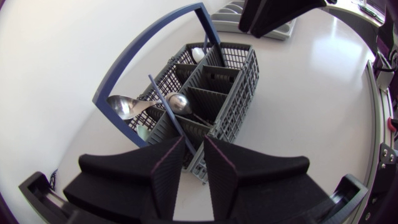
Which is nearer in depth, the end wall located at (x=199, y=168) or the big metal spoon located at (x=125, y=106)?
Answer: The end wall
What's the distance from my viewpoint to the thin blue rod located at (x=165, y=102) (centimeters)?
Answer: 18.1 cm
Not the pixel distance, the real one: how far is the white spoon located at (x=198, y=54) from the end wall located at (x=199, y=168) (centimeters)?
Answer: 17.8 cm
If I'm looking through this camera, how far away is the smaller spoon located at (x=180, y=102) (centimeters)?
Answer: 19.4 cm
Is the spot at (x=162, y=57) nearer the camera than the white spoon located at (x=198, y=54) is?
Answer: Nope
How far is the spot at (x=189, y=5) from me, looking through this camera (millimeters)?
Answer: 161 mm
